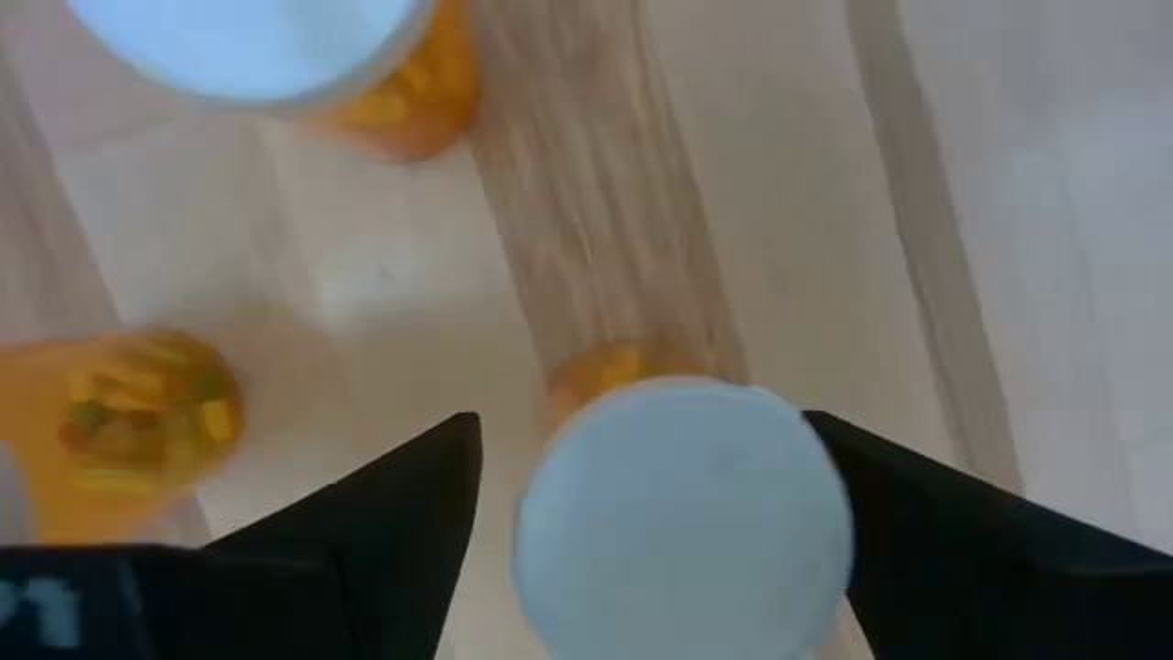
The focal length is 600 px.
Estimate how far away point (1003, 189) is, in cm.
14.0
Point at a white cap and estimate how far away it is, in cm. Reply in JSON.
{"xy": [682, 550], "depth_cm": 7.6}
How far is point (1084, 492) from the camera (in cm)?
15.1
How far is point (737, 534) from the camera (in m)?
0.076
